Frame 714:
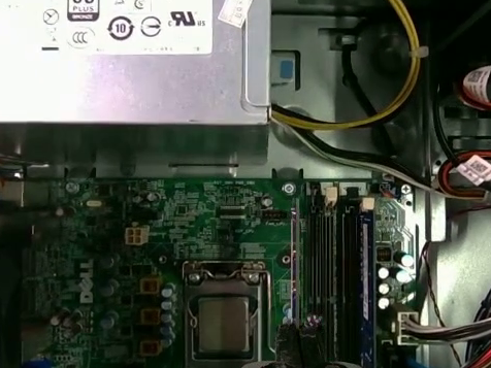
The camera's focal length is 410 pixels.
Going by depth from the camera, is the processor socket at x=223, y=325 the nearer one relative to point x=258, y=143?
No
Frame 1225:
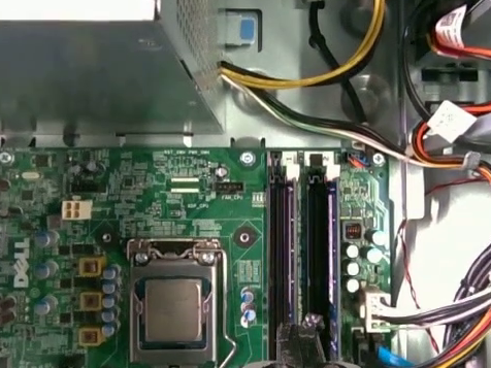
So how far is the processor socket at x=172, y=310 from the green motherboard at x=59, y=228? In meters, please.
Approximately 0.076m.
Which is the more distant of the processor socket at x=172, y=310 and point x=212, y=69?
The processor socket at x=172, y=310 is further.
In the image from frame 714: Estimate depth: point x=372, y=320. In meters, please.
I'd estimate 0.219m.
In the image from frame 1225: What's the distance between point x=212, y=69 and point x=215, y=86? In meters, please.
The distance is about 0.014m.
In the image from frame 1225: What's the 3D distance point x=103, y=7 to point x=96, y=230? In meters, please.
Roughly 0.163m in a straight line.
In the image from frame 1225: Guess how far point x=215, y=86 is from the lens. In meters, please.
Depth: 0.197m.
